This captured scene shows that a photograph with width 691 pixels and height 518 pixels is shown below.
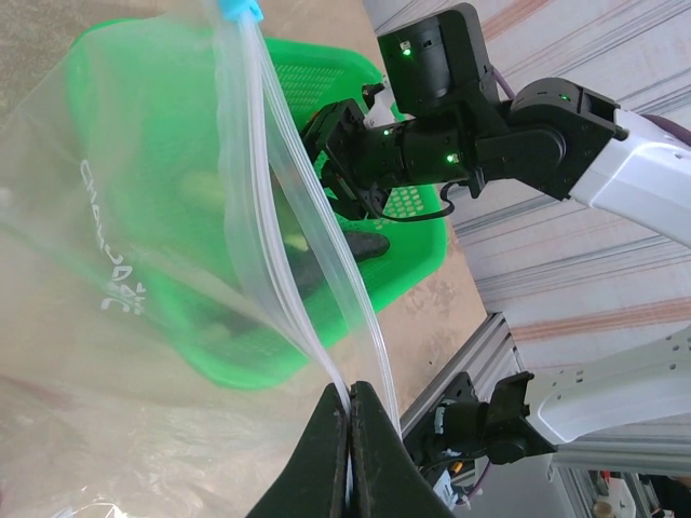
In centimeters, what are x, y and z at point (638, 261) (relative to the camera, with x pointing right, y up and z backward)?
(46.6, -0.8, -65.2)

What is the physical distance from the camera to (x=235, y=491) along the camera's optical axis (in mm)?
346

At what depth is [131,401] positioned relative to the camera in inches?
12.14

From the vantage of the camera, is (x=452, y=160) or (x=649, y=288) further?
(x=649, y=288)

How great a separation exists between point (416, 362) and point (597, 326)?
1.205ft

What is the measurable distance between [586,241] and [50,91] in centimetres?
73.4

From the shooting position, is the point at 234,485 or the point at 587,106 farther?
the point at 234,485

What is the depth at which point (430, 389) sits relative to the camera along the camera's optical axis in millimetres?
579

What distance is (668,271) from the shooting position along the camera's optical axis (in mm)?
633

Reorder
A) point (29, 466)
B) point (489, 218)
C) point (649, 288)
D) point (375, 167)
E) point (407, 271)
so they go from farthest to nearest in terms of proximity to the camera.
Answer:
1. point (489, 218)
2. point (649, 288)
3. point (407, 271)
4. point (375, 167)
5. point (29, 466)

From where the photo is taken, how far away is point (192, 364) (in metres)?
0.256

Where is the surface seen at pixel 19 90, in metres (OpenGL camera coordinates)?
(-0.238, 0.123, -0.309)

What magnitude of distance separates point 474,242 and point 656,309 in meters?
0.305

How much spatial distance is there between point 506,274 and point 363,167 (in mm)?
516

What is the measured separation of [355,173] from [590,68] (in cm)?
48.2

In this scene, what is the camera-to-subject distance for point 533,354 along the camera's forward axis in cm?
79.5

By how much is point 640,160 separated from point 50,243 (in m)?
0.401

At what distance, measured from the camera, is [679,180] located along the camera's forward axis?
26.5 centimetres

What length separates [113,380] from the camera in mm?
304

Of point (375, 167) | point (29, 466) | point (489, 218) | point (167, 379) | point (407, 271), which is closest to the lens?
point (29, 466)

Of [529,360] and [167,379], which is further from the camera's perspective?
[529,360]

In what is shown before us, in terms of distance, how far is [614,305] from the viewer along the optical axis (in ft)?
2.261

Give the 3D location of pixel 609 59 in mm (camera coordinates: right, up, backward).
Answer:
(391, 286, -606)
